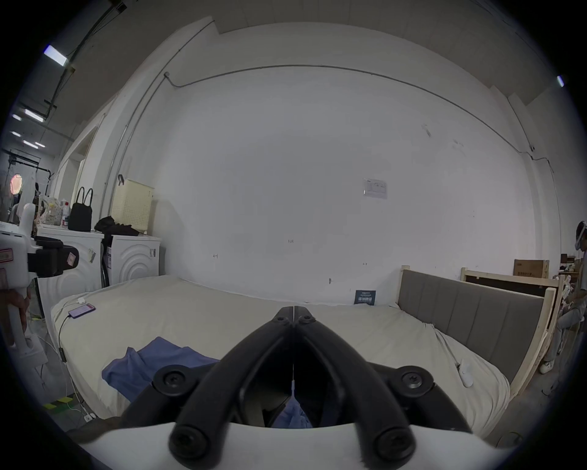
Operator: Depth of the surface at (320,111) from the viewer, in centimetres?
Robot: It's about 144.1 cm away.
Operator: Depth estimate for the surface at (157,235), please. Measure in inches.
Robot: Around 59.1 in.
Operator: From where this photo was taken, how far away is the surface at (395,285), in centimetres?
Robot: The surface at (395,285) sits about 127.1 cm away.
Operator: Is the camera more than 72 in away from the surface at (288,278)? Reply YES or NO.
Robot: NO
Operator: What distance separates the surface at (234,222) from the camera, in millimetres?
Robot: I'd say 1425 mm.
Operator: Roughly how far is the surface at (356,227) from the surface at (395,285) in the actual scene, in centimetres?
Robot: ~61.4 cm
